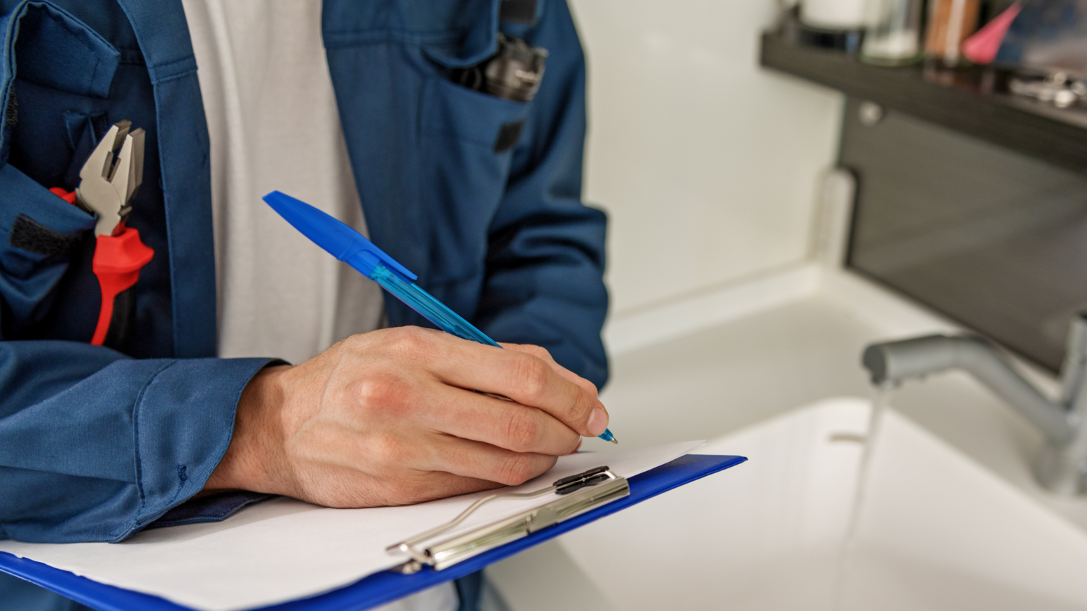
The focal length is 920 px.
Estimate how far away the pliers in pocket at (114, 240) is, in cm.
62.3
